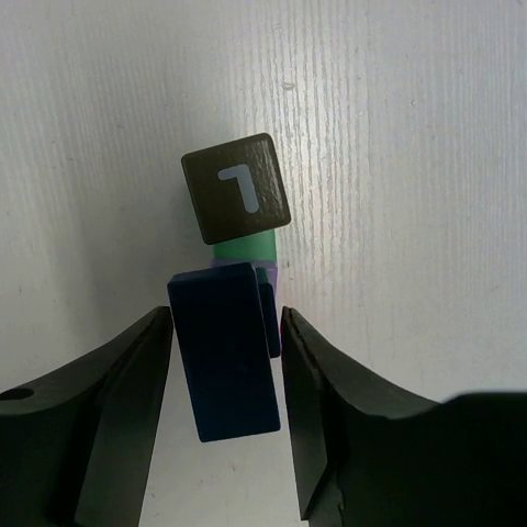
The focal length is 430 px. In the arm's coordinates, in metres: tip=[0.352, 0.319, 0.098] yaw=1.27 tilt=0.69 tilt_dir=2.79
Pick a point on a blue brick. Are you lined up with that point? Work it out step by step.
Blue brick: at (215, 304)
Spot straight below the gripper: (225, 317)
Gap right in the image: about -0.004 m
Gap up in the image: about 0.006 m
Image right, in the arm's axes = (cos(yaw), sin(yaw)) = (cos(1.27), sin(1.27)) = (0.296, 0.955)
Image up, in the arm's axes = (-sin(yaw), cos(yaw)) = (-0.955, 0.296)
Move = gap right * image right + gap up * image up = -0.004 * (0.296, 0.955) + 0.006 * (-0.955, 0.296) = (-0.007, -0.002) m
Target = tip + move = (0.352, 0.319) + (-0.007, -0.002) = (0.345, 0.317) m
Distance to move = sqrt((-0.007)^2 + (-0.002)^2) = 0.007 m
Lined up (within 0.02 m)? 0.007 < 0.02, so yes
